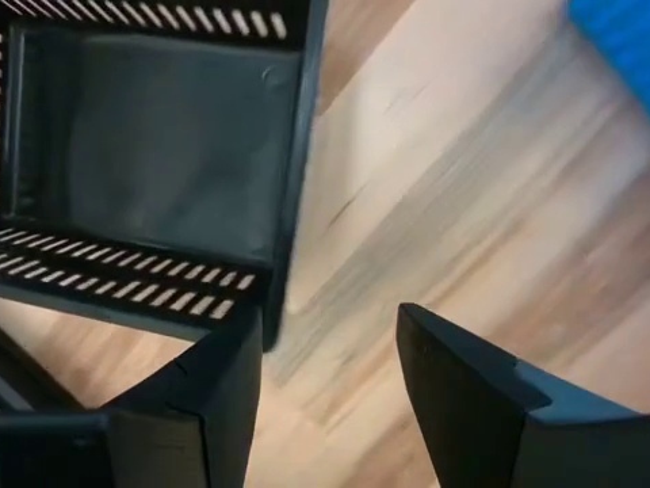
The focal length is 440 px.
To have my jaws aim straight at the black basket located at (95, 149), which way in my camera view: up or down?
up

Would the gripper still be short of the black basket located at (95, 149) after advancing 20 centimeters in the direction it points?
nope

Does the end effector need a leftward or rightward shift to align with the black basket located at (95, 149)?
left

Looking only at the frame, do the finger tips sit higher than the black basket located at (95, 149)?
nope

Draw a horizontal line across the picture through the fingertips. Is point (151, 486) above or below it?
below

